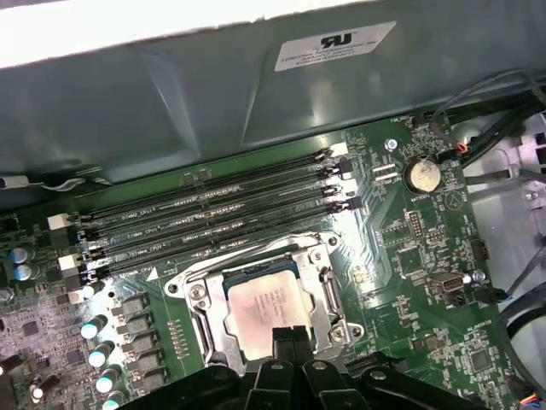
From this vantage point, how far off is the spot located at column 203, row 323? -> 18.3 cm
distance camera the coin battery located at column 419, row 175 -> 20.3 cm
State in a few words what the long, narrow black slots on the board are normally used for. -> Holding memory (RAM) modules
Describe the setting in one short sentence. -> A green circuit board sits inside an open metal computer case.
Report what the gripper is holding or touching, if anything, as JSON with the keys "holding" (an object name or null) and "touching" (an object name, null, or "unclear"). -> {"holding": null, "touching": "unclear"}
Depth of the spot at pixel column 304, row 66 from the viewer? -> 9.7 cm
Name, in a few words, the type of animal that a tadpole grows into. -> A frog or toad
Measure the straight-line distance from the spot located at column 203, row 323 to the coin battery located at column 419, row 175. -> 15.2 cm
